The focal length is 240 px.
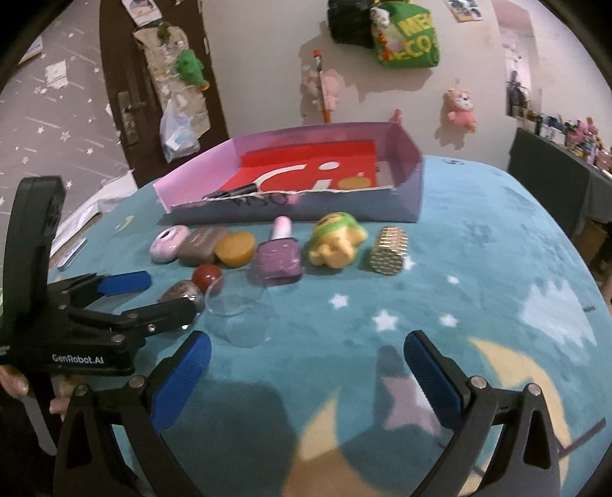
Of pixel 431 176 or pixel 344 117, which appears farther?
pixel 344 117

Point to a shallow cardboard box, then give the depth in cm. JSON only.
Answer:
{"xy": [298, 207], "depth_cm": 22.2}

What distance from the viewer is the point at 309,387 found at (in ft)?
0.37

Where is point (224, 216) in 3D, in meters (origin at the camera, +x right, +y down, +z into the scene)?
(-0.094, -0.056, 0.253)

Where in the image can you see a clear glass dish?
(237,310)

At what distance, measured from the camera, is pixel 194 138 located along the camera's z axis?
0.92 metres

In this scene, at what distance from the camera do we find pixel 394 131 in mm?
319

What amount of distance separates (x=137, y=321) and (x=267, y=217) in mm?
170

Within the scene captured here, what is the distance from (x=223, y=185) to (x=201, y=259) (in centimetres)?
22.6

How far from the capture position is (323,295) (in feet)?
0.53

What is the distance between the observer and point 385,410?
97 millimetres

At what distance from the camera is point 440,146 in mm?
1053

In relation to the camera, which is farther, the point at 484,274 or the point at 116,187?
the point at 116,187

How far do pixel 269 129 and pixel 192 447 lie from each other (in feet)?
4.98

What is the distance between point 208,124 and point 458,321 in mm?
1473

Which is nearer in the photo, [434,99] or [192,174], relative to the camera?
[192,174]

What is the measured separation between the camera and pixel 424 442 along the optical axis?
0.255ft

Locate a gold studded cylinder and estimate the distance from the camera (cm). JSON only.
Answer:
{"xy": [388, 250], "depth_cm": 15.3}

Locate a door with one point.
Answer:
(153, 77)

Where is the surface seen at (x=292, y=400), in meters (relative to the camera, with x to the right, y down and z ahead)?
(-0.008, 0.071, 0.110)

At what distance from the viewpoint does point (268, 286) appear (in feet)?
0.58
